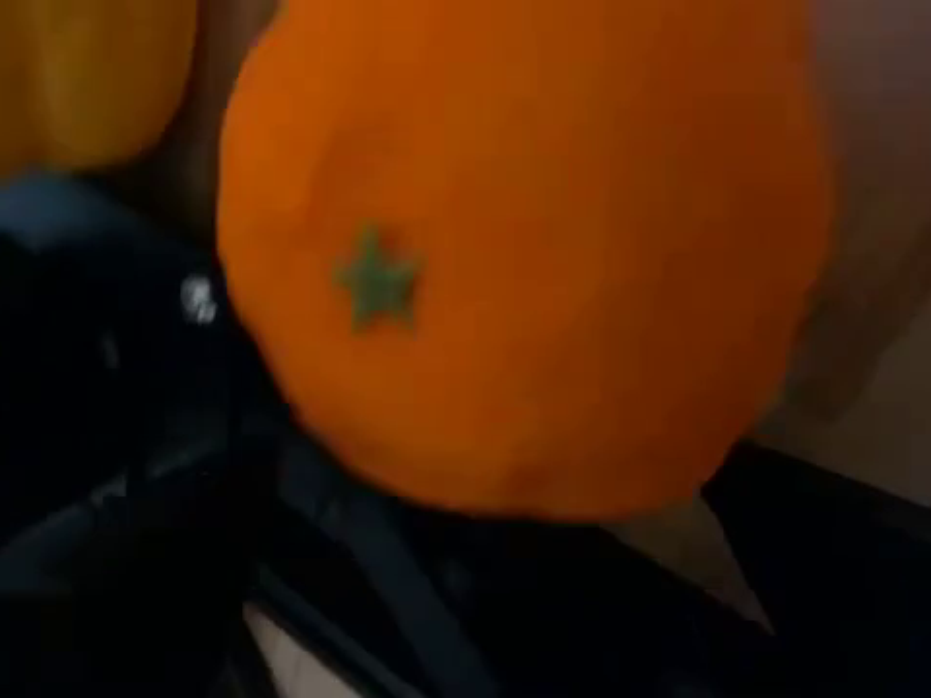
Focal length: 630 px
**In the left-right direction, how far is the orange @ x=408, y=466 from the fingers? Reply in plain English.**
Seen from the wrist camera, the orange @ x=408, y=466 is offset from the fingertips by 0.015 meters left.

